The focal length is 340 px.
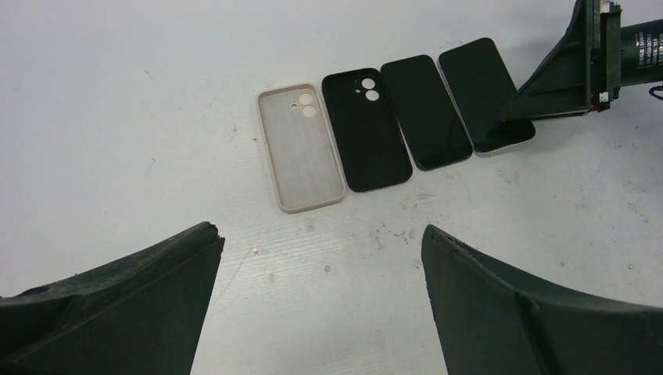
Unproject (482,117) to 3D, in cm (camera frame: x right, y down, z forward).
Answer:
(18.7, -9.1, 41.1)

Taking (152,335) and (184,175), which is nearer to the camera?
(152,335)

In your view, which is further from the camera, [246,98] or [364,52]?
[364,52]

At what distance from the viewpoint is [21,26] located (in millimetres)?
420

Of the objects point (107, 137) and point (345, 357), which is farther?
point (107, 137)

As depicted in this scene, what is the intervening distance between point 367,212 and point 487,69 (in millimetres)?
248

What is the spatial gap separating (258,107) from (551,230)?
36.6cm

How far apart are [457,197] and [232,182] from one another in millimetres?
255

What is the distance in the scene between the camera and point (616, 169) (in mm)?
409

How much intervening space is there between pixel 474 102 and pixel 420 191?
5.42 inches

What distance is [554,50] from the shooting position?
326 mm

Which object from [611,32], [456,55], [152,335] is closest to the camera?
[152,335]

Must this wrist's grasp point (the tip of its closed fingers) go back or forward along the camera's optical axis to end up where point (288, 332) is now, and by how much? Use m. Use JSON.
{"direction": "forward", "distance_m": 0.184}

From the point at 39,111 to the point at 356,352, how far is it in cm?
44.6

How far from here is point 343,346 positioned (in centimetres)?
33.3

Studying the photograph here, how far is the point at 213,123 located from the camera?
39.5 centimetres

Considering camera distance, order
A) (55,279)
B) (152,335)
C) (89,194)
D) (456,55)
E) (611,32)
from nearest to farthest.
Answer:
(152,335)
(611,32)
(55,279)
(89,194)
(456,55)

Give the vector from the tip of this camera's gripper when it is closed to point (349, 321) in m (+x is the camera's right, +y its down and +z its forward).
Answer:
(0.025, 0.114, 0.190)

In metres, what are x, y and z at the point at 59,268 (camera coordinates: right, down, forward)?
(-0.274, 0.078, 0.339)

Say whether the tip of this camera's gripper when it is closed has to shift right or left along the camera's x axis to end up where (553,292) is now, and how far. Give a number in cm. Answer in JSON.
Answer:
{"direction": "right", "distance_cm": 5.6}

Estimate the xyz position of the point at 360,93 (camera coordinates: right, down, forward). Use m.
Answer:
(0.038, -0.120, 0.413)

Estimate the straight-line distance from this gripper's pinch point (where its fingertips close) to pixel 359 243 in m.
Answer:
0.221

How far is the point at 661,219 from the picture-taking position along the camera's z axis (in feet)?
1.286

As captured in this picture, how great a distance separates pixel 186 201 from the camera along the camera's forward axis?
1.204 feet

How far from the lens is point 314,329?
336 mm

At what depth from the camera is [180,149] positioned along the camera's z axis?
1.259 feet

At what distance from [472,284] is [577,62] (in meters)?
0.337
